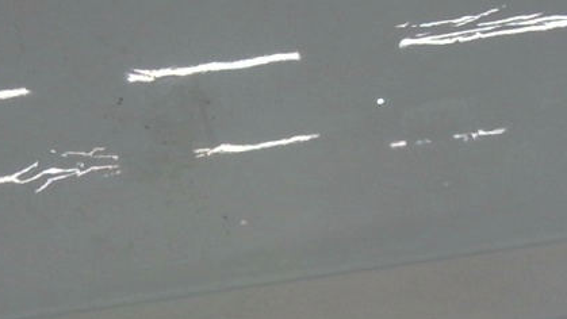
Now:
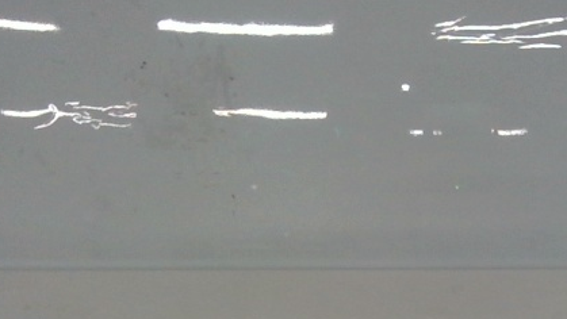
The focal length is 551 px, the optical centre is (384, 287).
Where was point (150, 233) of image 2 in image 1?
[148, 266]
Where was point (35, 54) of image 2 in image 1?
[14, 106]
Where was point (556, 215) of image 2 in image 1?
[544, 192]
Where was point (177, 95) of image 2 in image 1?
[157, 126]
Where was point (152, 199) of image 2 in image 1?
[145, 232]
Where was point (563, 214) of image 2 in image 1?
[550, 189]
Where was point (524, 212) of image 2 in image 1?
[512, 194]
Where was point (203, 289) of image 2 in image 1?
[208, 313]
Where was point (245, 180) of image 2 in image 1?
[234, 200]
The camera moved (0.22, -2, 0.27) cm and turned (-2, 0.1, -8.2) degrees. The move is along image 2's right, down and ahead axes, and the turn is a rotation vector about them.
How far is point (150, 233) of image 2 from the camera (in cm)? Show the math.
In image 1: (148, 266)
Lens distortion: small
Corrected for the turn = (148, 266) rotated by (2, -0.1, 8.2) degrees = (153, 213)
Shift in y = 213 - 233 = -20 px
Pixels from centre = 213 - 287 = -74 px
Depth = (focal length × move down - pixels from centre × move ahead) / shift = (551 × (-2) - (-74) × 0.27) / (-20) = (-1102 - (-19.98)) / (-20) = -1082.02 / (-20) = 54.1 cm
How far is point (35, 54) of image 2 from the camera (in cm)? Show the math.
In image 1: (14, 106)
Lens distortion: small
Corrected for the turn = (14, 106) rotated by (2, -0.1, 8.2) degrees = (39, 32)
Shift in y = 32 - 54 = -22 px
Pixels from centre = 32 - 287 = -255 px
Depth = (focal length × move down - pixels from centre × move ahead) / shift = (551 × (-2) - (-255) × 0.27) / (-22) = (-1102 - (-68.85)) / (-22) = -1033.15 / (-22) = 47.0 cm
